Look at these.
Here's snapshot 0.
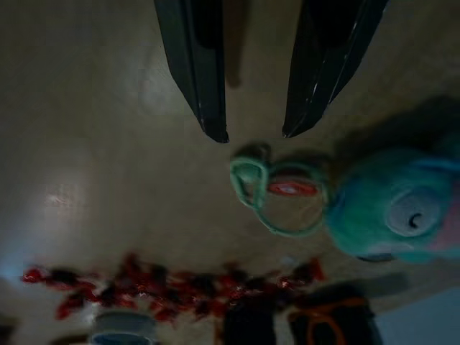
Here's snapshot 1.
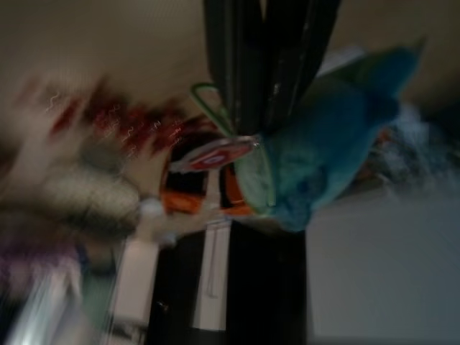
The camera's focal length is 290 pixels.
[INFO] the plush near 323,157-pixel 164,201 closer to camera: The plush near 323,157
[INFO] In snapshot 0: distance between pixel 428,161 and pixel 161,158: 13 cm
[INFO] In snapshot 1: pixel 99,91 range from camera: 37 cm
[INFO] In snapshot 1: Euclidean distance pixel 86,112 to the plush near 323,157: 39 cm
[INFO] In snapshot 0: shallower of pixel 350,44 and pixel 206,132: Pixel 350,44
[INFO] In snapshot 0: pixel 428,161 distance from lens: 13 cm
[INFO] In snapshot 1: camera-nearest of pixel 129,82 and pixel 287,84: Pixel 287,84
